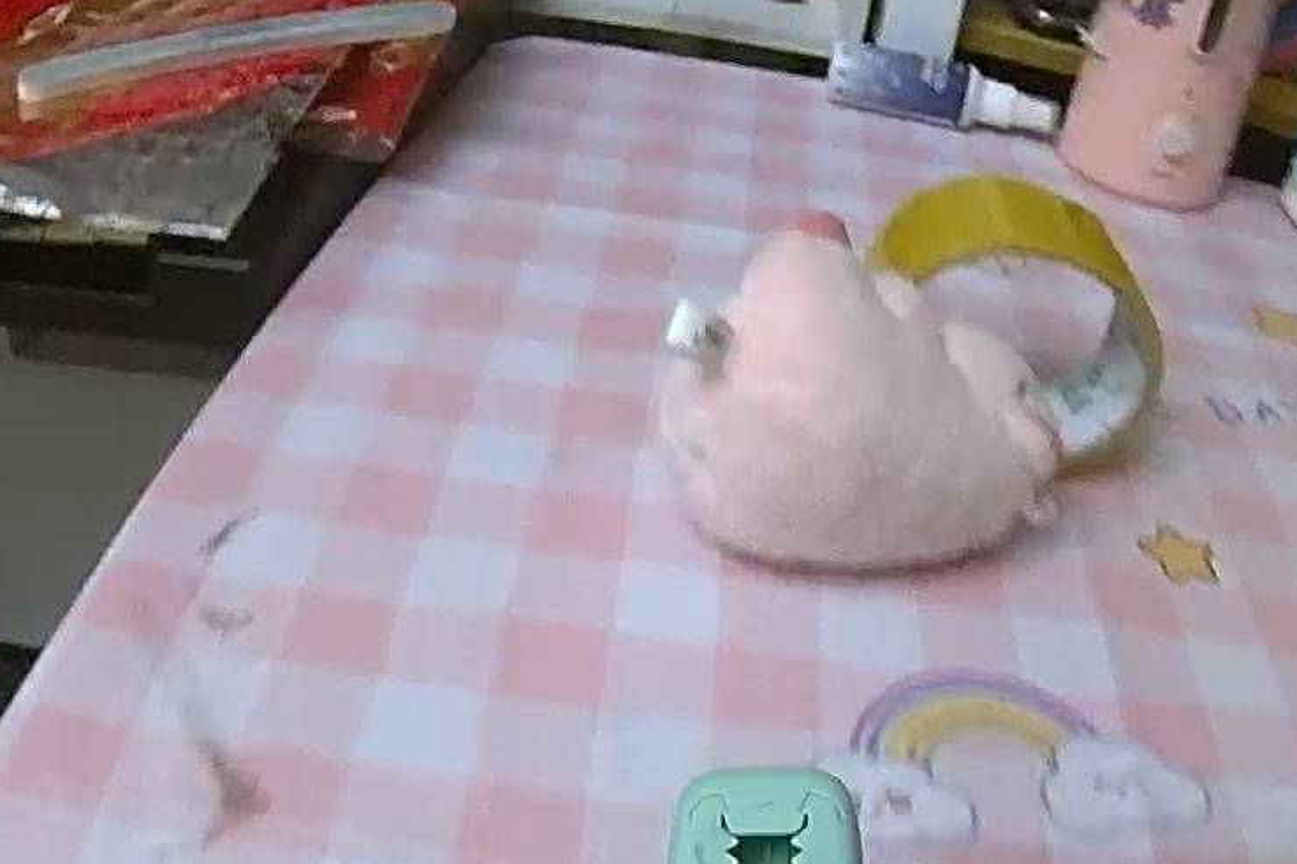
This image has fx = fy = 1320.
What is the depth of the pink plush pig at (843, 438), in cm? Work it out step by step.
Real span ≈ 8.1 cm
Edges: (753, 561), (935, 315)
Span in the image = √((935 - 753)² + (561 - 315)²) = 306 px
Distance = focal length · real span / span in the image = 1320 · 8.1 / 306 = 34.9 cm
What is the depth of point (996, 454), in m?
0.344
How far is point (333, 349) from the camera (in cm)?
40.9
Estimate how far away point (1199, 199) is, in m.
0.633
